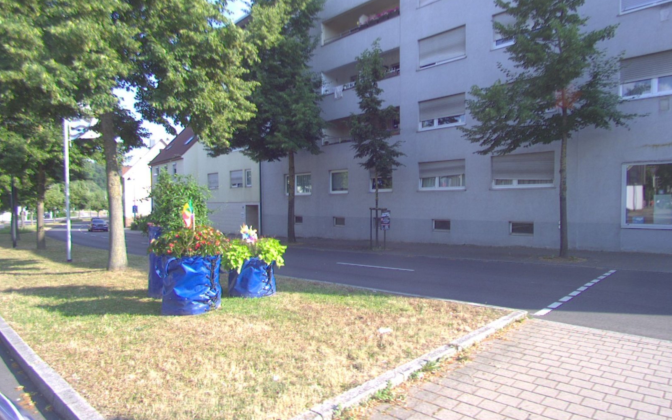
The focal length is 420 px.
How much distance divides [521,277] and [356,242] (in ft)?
41.7

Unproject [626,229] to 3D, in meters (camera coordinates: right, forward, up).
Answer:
(9.53, 13.30, -0.62)

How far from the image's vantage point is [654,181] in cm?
1727

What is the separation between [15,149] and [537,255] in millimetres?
19815

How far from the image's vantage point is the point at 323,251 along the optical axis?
19.1 metres

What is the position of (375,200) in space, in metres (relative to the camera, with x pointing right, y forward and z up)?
(2.05, 21.24, 0.48)

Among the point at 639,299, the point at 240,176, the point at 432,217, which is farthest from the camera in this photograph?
the point at 240,176

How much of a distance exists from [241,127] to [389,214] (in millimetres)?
8245

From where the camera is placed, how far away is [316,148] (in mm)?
21421

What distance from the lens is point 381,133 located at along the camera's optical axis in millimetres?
17855

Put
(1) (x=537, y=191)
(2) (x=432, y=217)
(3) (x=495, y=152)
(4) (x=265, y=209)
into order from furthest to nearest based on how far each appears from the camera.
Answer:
1. (4) (x=265, y=209)
2. (2) (x=432, y=217)
3. (3) (x=495, y=152)
4. (1) (x=537, y=191)

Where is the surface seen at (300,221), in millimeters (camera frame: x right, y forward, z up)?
(-2252, 26961, -745)

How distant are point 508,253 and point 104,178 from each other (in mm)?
12741

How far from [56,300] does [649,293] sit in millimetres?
10550

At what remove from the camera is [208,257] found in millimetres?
5853

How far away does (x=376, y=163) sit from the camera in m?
17.9

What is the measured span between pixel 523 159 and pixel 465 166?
2.46 meters

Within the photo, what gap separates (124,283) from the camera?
8864mm

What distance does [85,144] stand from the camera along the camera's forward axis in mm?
18336

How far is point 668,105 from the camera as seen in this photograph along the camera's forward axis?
41.0 feet

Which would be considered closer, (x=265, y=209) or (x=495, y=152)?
(x=495, y=152)

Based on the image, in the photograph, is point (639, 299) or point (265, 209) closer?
point (639, 299)

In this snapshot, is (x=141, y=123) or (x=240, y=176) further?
(x=240, y=176)
